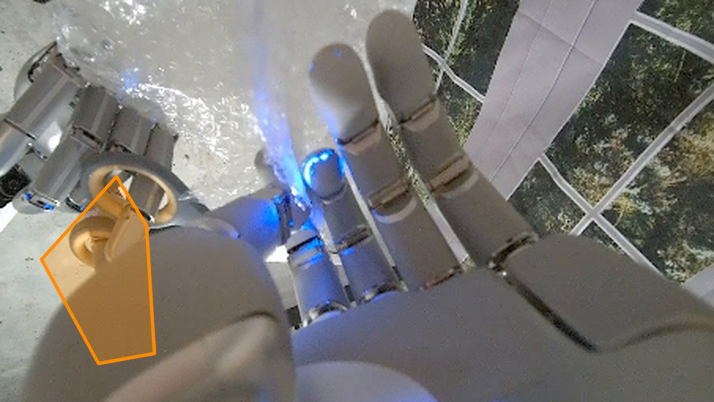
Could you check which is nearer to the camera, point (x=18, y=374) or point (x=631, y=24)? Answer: point (x=631, y=24)
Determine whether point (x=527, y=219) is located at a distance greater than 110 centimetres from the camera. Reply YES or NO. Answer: NO
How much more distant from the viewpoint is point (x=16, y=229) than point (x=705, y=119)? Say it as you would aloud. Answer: thirty-five centimetres
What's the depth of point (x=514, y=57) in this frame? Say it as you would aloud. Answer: fifty-eight centimetres
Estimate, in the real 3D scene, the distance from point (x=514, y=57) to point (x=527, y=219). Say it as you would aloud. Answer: twenty-four centimetres
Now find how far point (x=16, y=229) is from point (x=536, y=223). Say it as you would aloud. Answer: one hundred five centimetres
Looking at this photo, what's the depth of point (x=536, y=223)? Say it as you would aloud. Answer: fifty-seven centimetres
